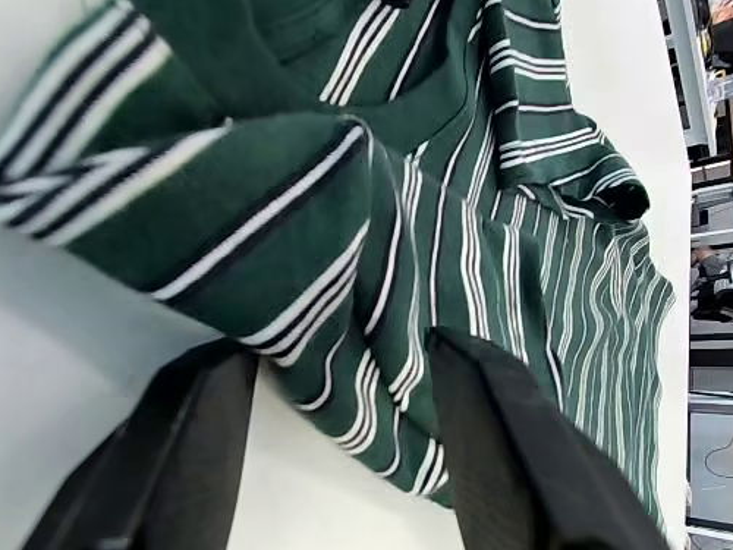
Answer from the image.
Operator: How far into the scene is the surface at (251, 129), counting from the camera (inches)? Number only.
Robot: 3.0
Operator: Work out how far the surface at (62, 360) is from the camera's viewpoint. [inches] Number only.
Robot: 3.1
Operator: Compute the depth of the surface at (392, 236) in camera coordinates. [inches] Number only.
Robot: 4.7
